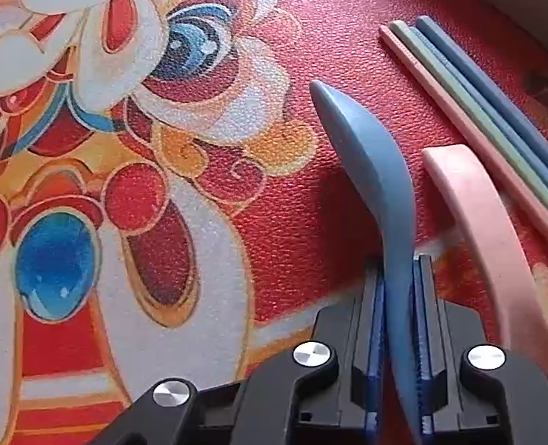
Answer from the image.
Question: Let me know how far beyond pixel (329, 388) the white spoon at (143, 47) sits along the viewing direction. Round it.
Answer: I can't see the white spoon here.

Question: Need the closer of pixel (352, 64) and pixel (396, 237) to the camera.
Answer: pixel (396, 237)

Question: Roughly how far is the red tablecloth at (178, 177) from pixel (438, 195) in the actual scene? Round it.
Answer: Somewhere around 9 cm.

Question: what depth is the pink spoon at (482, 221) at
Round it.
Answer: Close to 12 cm.

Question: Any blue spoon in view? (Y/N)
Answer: Y

